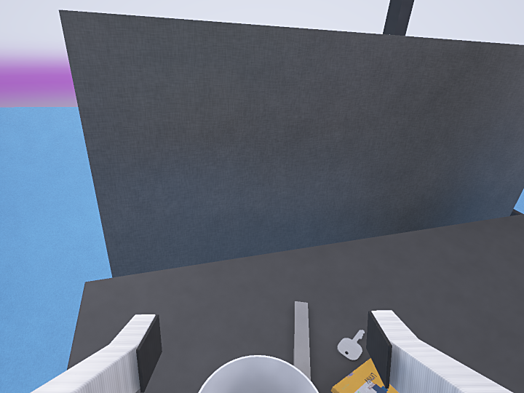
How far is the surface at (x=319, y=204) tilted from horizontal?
About 90 deg.
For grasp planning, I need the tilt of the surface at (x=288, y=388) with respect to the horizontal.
About 89 deg.
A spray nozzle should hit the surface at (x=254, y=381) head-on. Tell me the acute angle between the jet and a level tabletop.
About 1 deg.
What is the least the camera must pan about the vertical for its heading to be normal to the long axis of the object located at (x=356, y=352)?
About 49 deg.
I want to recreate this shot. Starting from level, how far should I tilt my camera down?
About 28 deg.
